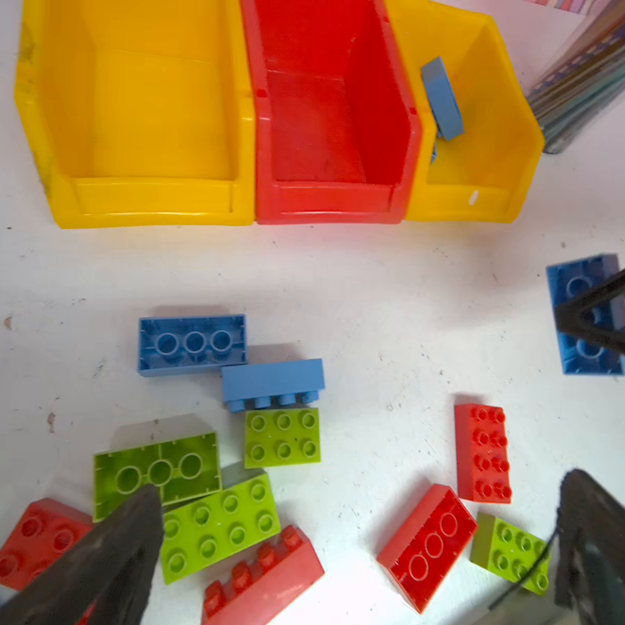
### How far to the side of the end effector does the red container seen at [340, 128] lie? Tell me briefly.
Estimate: 1.3 centimeters right.

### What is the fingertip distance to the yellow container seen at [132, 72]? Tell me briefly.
Around 34.5 centimeters, I'd say.

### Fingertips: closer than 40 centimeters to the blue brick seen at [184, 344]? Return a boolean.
True

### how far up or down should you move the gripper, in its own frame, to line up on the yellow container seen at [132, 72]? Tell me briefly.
It's 12.0 centimeters up.

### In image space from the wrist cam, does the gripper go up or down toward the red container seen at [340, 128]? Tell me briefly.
Looks like up.

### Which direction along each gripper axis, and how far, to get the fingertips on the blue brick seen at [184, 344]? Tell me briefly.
Go 9.0 centimeters left, 3.0 centimeters down and 12.6 centimeters forward.

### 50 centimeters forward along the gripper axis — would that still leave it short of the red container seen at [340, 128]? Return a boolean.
False

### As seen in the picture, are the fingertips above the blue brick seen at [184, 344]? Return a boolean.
False.

